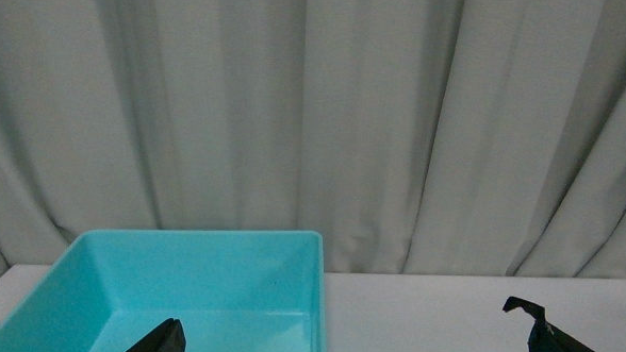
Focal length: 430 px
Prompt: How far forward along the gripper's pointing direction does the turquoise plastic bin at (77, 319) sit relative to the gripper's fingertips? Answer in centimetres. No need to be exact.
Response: 23 cm

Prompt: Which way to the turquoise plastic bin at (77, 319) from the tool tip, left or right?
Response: left

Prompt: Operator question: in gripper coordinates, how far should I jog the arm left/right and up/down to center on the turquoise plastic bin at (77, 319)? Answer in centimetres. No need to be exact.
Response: left: 23 cm, then down: 20 cm

